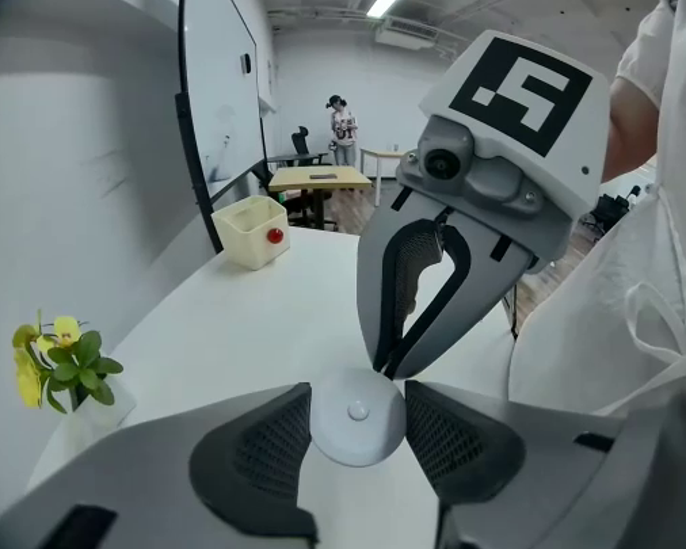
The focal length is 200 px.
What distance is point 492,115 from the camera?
0.262 ft

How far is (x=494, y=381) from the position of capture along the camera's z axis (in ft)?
0.65

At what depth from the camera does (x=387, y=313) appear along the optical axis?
12.3 cm

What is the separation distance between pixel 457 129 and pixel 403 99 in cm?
466.2

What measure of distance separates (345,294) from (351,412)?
268 millimetres

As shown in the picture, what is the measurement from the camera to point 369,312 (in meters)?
0.13

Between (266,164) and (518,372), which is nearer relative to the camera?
(518,372)

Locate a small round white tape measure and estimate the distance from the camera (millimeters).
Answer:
(358, 423), 63 millimeters

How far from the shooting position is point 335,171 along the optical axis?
1.41 meters

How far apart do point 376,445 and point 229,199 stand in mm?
1764

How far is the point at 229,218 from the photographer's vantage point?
0.35m

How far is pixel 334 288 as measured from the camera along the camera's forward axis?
1.134ft

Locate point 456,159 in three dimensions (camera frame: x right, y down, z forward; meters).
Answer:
(0.062, -0.065, 0.096)

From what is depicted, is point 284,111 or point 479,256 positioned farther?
point 284,111

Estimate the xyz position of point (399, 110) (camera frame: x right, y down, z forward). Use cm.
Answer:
(105.5, -321.9, 330.5)

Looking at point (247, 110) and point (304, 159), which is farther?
point (304, 159)

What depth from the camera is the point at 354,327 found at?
0.28 m

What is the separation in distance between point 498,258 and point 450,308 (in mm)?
42

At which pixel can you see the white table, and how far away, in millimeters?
(259, 326), 282 millimeters
